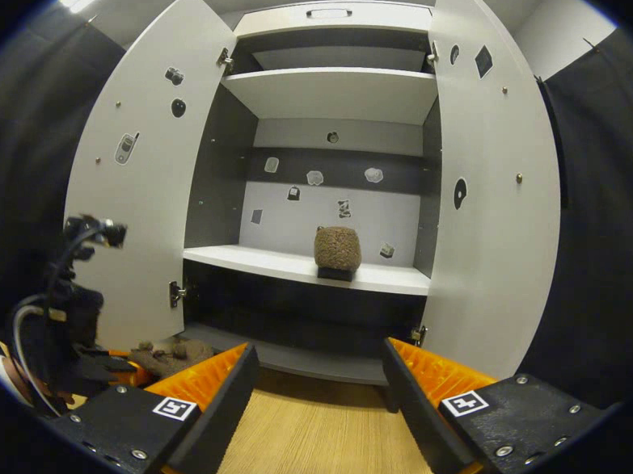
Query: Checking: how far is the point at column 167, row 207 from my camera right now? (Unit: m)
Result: 0.426 m
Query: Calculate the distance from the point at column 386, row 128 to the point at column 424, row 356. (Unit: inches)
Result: 29.2 in
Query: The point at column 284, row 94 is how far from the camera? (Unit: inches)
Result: 21.9 in
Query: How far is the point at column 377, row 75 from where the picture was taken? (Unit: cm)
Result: 42.3 cm
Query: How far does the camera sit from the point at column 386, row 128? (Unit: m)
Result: 0.693 m
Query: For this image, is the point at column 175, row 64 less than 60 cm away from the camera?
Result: yes
